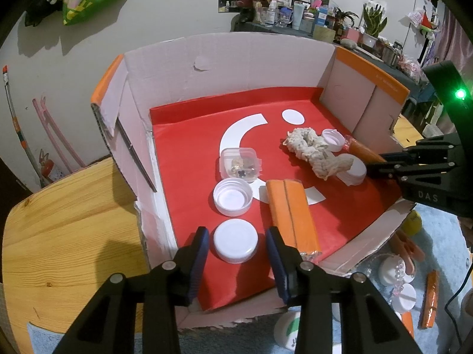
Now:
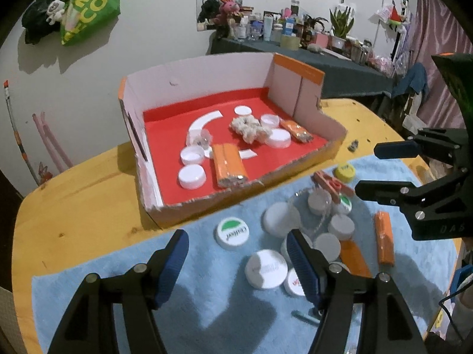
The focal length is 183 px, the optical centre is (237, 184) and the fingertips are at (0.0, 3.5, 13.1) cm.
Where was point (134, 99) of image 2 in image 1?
[137, 89]
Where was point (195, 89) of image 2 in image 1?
[231, 80]
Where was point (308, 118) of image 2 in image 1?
[374, 140]
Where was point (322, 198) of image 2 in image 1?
[396, 269]
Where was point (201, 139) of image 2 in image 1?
[244, 165]
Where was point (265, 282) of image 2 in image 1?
out of view
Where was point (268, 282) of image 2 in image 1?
out of view
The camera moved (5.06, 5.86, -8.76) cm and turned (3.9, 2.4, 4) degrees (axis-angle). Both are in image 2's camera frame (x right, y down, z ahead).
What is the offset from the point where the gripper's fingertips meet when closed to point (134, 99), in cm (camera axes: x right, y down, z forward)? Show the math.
Match in image 1: (137, 89)
Lens distortion: too large to triangulate
Depth ≈ 23.9 cm
Right of the camera ≈ -16.5 cm
Down from the camera ≈ -13.8 cm
From the fingertips = (right, down, depth) - fingertips = (-16.5, -13.8, 23.9) - (0.0, 3.5, 13.1) = (-16.5, -17.3, 10.8) cm
Is that point where the fingertips would close? no
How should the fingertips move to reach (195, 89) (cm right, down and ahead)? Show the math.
Match in image 1: (231, 80)
Lens distortion: too large to triangulate
Depth ≈ 28.5 cm
Right of the camera ≈ -7.4 cm
Down from the camera ≈ -16.7 cm
From the fingertips = (right, down, depth) - fingertips = (-7.4, -16.7, 28.5) - (0.0, 3.5, 13.1) = (-7.4, -20.2, 15.4) cm
Is that point where the fingertips would close? no
